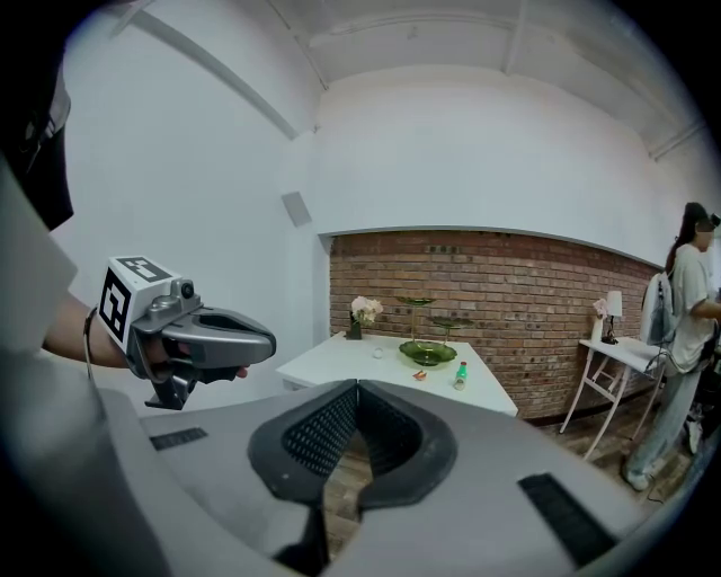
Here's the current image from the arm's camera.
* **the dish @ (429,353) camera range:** 72 centimetres
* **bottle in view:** Yes
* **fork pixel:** Not in frame
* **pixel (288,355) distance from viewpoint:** 106 centimetres
